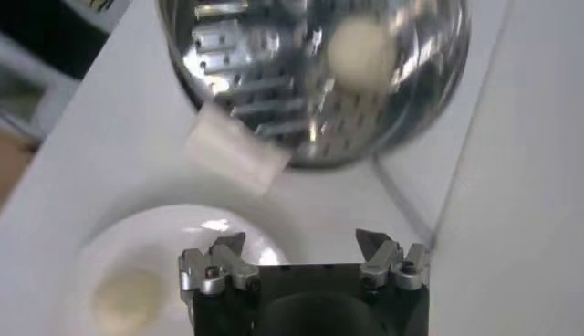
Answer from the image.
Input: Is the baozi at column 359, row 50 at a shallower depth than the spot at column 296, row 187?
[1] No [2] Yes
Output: [2] Yes
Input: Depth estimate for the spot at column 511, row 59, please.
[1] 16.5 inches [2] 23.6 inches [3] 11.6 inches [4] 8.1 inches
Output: [2] 23.6 inches
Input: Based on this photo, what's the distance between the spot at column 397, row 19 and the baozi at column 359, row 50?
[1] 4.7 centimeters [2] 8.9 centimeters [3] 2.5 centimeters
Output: [2] 8.9 centimeters
